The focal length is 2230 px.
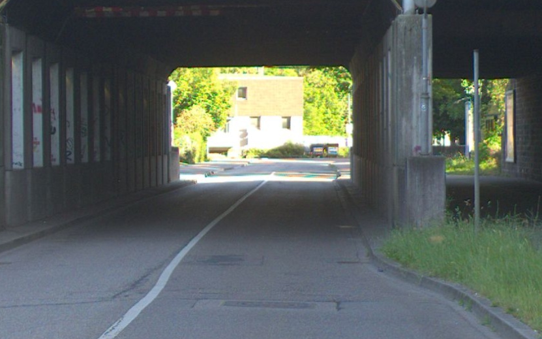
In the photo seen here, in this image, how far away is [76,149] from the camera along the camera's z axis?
166ft

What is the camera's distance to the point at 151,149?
71.1 metres

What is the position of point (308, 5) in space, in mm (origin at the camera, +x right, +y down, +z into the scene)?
(883, -3816, 52406)

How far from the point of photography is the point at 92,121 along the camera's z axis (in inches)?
2120

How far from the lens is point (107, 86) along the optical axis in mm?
57041

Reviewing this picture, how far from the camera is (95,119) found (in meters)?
53.9

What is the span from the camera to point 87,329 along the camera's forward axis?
1961cm

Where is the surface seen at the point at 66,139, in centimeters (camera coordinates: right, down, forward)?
(-436, -64, 4794)

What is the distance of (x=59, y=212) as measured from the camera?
153ft

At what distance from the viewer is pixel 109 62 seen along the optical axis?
57.0 metres

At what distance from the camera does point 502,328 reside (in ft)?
69.0

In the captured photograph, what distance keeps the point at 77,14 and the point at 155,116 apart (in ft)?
72.0

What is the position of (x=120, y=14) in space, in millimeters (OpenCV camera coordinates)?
(-3409, -3488, 50930)
